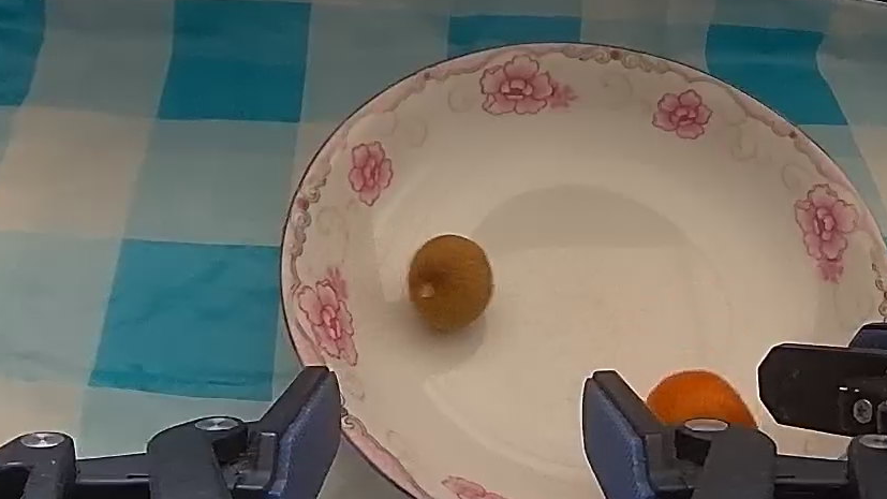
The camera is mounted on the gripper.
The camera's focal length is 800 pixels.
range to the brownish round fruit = 23 cm.
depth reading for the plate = 25 cm.
